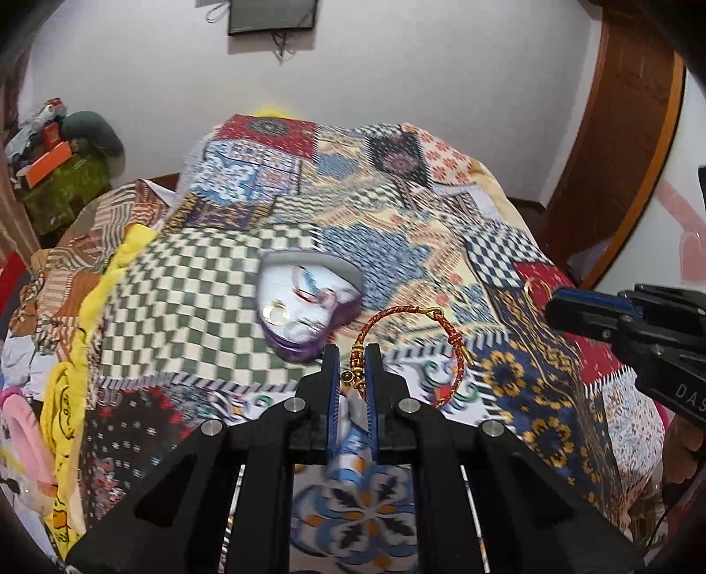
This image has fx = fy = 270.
The camera's distance to the patchwork bedspread at <397, 230> comes out to 345 millimeters.
Along the optical axis, the spot at <225, 236> is offset behind the heart-shaped purple jewelry box at <305, 304> by 54 millimeters.
In this image, the depth of the spot at <209, 212> is roughly 352 millimeters.
In this image, the depth of the spot at <310, 164> is roughly 555 millimeters.
